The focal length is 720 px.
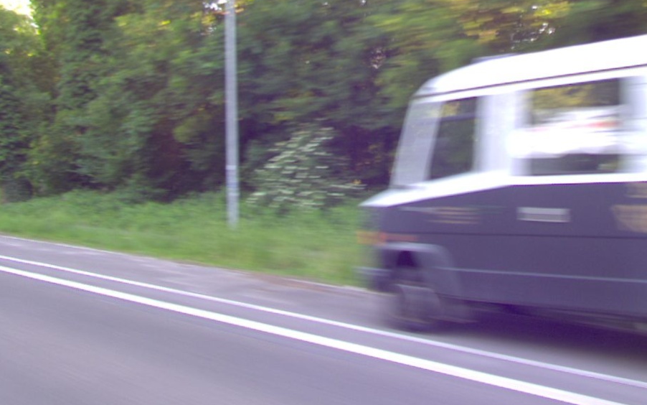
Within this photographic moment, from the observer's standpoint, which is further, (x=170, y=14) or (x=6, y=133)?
(x=6, y=133)

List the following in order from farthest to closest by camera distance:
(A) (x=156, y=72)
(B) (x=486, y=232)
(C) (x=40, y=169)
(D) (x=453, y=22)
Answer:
1. (C) (x=40, y=169)
2. (A) (x=156, y=72)
3. (D) (x=453, y=22)
4. (B) (x=486, y=232)

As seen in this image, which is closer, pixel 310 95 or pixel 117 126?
pixel 310 95

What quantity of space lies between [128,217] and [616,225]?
20.8 m

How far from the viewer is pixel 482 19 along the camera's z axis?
1483cm

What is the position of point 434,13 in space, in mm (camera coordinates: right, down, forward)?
(2143, -3553, 13507)

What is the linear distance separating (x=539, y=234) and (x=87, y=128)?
25164mm

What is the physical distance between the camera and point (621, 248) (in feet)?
17.9

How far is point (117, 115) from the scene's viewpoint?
29098mm

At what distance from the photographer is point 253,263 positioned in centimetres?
1262

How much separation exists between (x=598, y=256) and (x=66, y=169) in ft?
96.5

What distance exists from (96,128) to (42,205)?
3.88m

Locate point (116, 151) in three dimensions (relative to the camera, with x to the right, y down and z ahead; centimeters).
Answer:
(-780, -192, 2817)

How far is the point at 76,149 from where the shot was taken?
31940 mm

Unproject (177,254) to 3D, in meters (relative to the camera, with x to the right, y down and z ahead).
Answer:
(-2.81, 0.97, 14.46)

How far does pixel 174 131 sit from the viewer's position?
2438 centimetres

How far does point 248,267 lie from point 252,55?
35.9 feet

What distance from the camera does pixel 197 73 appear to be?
21102 mm

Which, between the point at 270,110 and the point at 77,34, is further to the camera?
the point at 77,34

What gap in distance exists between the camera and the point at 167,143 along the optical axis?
26070 millimetres

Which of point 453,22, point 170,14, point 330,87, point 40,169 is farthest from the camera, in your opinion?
point 40,169

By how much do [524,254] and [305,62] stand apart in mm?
16125

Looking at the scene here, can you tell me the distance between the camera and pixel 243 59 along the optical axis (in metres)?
21.9
